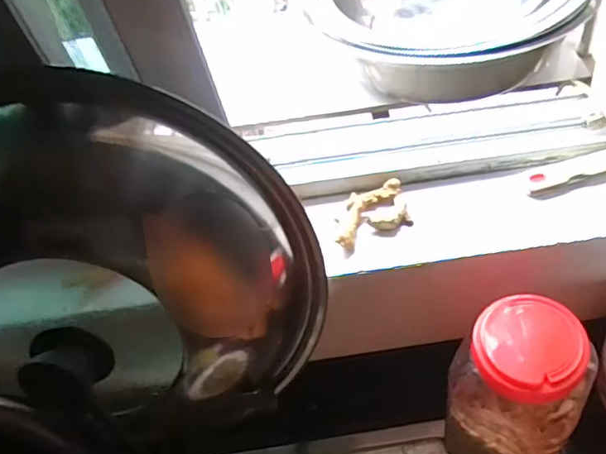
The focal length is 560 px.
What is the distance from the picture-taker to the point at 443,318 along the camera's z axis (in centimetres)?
61.7

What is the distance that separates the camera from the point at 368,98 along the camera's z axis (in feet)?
2.289

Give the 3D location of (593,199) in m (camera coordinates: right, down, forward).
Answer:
(0.266, -0.026, 0.478)

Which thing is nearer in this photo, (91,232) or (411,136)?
(91,232)

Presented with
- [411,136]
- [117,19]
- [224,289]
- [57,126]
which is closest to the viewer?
[117,19]

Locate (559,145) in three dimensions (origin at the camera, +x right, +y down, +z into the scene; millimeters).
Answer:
(251, -81, 519)

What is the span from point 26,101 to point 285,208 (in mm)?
200

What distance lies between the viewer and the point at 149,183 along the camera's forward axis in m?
0.476

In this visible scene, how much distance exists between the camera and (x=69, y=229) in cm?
48.4

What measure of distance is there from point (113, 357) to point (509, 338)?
12.12 inches

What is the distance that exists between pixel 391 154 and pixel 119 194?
9.89 inches

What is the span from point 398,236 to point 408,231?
0.011 metres

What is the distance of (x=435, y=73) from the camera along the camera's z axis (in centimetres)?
67.5

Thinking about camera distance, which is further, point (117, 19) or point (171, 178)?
point (171, 178)

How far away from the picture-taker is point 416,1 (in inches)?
30.32

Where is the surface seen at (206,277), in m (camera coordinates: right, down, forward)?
(-0.081, 0.044, 0.497)

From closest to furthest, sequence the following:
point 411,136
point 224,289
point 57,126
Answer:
point 57,126
point 224,289
point 411,136

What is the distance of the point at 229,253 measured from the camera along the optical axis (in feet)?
1.634

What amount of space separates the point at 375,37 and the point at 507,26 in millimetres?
168

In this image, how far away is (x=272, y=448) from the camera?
0.637 m

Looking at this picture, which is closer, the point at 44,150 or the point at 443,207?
the point at 44,150

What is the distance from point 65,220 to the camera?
0.480m

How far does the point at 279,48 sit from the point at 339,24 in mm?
78
